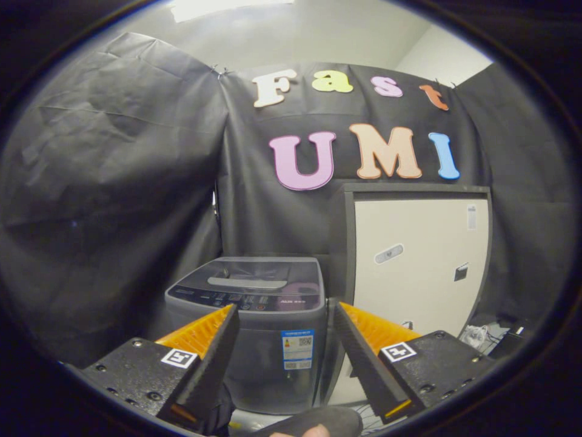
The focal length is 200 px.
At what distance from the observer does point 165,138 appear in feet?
1.44

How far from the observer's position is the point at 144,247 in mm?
407

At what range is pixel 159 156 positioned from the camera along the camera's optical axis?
42.6 cm

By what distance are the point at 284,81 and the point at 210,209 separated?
1.915 feet

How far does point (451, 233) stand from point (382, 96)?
561 mm

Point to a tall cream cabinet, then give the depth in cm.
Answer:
(416,267), 28.9 cm

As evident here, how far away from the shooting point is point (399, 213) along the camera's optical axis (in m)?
0.29

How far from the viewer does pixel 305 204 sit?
572 millimetres

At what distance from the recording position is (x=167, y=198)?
0.48 meters

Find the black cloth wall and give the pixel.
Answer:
(107, 194)

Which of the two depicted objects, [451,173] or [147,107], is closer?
[147,107]

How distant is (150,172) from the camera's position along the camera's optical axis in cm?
40.8

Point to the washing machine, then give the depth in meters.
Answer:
(258,315), 0.281 meters

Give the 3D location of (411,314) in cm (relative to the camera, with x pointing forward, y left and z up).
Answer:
(28.6, -23.4, -20.8)

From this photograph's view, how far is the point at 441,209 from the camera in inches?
11.39

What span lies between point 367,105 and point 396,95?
17.2cm

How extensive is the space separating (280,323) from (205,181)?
1.758 feet

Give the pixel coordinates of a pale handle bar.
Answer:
(247, 283)

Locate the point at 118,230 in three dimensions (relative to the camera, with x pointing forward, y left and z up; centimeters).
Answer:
(33.6, 40.6, -2.6)

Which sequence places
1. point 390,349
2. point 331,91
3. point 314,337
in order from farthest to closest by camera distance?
point 331,91 → point 314,337 → point 390,349

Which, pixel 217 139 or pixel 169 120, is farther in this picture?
pixel 217 139
